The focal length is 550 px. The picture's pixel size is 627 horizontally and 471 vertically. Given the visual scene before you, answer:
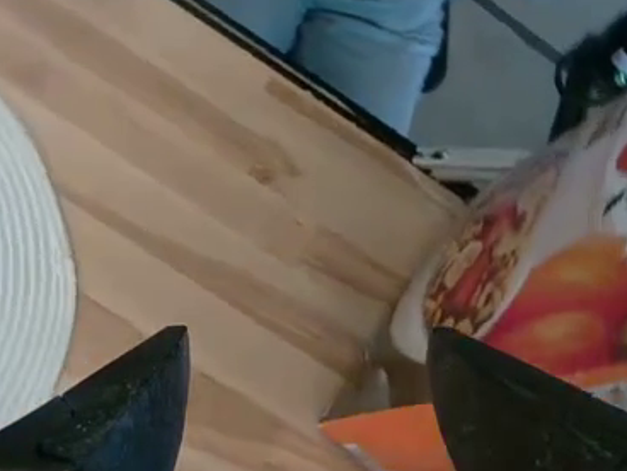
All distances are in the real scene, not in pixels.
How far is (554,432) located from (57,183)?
0.324m

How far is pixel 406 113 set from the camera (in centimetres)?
82.7

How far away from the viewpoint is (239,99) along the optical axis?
413 millimetres

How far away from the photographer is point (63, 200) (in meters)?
0.325

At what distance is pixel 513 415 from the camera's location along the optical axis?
0.079 meters

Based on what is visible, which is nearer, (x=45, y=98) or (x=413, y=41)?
(x=45, y=98)

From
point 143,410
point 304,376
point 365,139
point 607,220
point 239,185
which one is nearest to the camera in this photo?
point 143,410

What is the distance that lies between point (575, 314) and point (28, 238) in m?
0.279

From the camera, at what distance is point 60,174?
1.084ft

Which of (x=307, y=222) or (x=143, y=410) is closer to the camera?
(x=143, y=410)

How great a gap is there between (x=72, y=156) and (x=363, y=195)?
0.687ft

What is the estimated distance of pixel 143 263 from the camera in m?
0.330

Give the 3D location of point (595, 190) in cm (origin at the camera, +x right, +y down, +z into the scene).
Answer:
(11.3, -1.8, 23.4)

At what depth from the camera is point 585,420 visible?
7.0 cm

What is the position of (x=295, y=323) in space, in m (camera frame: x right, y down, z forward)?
(-0.013, 0.057, 0.356)

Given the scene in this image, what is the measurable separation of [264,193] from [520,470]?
0.322m

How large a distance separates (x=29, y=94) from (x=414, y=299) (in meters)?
0.275

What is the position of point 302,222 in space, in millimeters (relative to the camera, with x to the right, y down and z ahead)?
(-9, -9, 391)

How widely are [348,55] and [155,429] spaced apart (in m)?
0.746

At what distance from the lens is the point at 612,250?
0.646 ft

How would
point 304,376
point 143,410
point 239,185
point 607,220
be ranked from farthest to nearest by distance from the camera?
point 239,185, point 304,376, point 607,220, point 143,410

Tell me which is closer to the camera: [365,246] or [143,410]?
[143,410]

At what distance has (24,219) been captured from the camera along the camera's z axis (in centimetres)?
31.0
